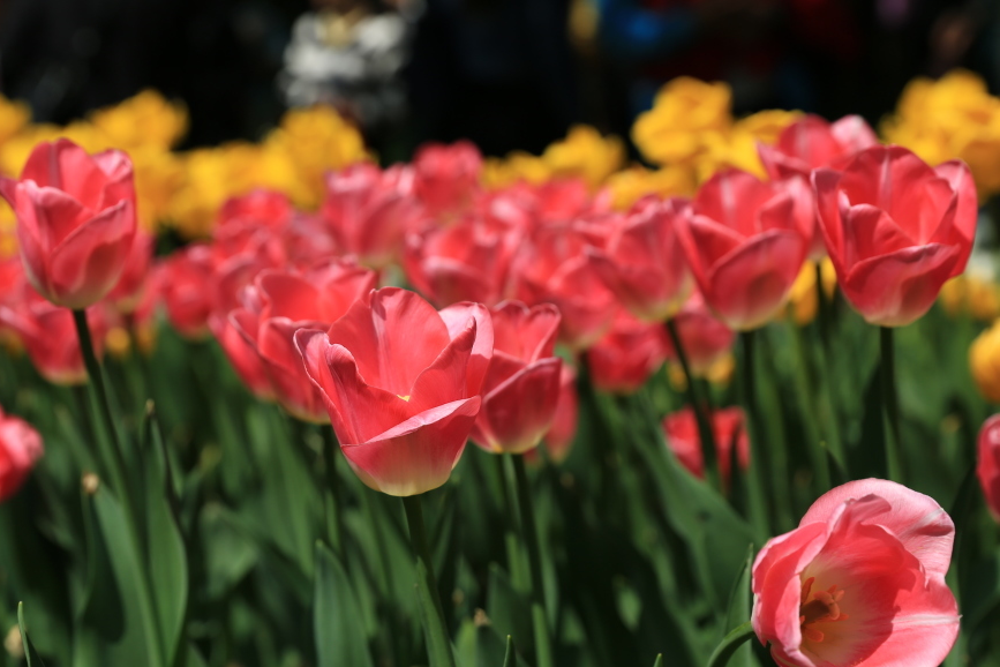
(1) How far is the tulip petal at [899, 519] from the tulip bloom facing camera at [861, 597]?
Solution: Straight line: 3.0 centimetres.
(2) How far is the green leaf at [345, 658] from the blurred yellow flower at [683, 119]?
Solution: Straight line: 45.8 centimetres.
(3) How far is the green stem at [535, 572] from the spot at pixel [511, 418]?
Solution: Straight line: 7.4 centimetres.
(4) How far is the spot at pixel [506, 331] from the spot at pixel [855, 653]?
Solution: Straight line: 16.1 centimetres.
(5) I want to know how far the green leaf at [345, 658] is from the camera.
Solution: The depth is 60.2 centimetres.
